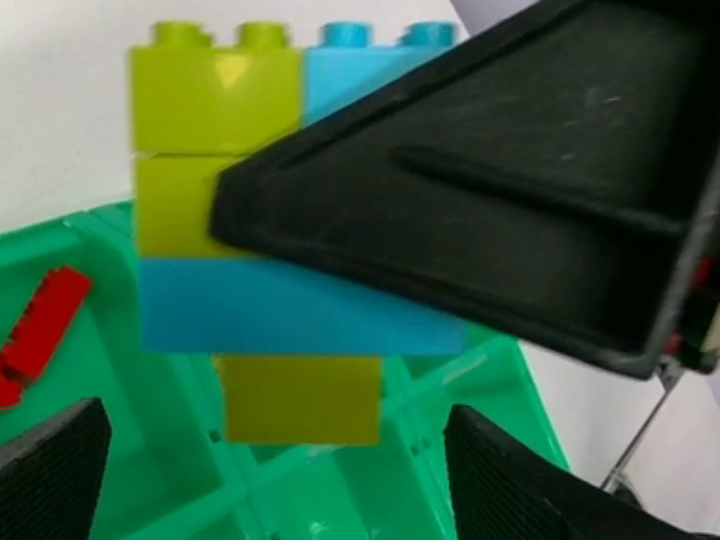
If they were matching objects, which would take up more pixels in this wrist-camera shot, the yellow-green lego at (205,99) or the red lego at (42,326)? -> The yellow-green lego
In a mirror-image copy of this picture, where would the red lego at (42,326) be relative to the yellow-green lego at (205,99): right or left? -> Right
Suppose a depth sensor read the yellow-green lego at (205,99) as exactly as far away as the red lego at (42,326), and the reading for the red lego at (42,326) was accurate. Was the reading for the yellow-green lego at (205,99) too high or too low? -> Too high
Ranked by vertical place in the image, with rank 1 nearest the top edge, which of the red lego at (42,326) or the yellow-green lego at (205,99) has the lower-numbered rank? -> The yellow-green lego
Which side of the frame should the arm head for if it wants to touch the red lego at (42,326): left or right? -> Left
